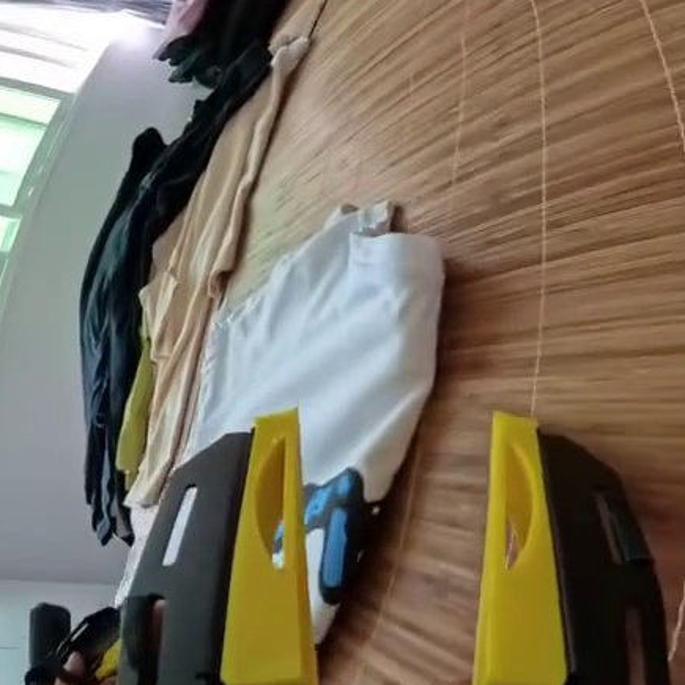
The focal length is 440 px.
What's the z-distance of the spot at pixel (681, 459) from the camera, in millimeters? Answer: I'd estimate 162 mm.
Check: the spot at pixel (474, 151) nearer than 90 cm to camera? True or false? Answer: true
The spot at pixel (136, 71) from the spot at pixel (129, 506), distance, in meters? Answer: About 3.219 m.
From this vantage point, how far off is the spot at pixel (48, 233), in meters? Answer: Around 2.622 m.
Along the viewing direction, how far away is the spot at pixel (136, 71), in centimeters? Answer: 286.6 cm, roughly.
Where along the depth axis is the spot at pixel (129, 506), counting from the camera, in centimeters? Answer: About 100.7 cm from the camera.
